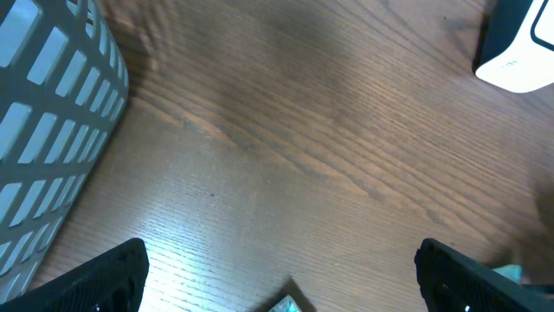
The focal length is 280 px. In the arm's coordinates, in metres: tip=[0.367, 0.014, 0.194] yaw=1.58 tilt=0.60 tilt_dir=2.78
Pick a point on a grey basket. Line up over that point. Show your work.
Grey basket: at (64, 78)
Where the gripper would land: (231, 206)
Error right in the image ~ -0.092 m
Error up in the image ~ 0.073 m
Image right, in the arm's axes = (cos(yaw), sin(yaw)) = (cos(1.58), sin(1.58)) = (-0.009, 1.000)
Image up, in the arm's axes = (-sin(yaw), cos(yaw)) = (-1.000, -0.009)
Move = error right * image right + error up * image up = -0.092 * (-0.009, 1.000) + 0.073 * (-1.000, -0.009) = (-0.072, -0.093) m
New position = tip + move = (0.367, 0.014) + (-0.072, -0.093) = (0.295, -0.079) m
Distance to move = sqrt((-0.072)**2 + (-0.093)**2) = 0.118 m
Lined up before moving (within 0.02 m)? 0.118 >= 0.02, so no
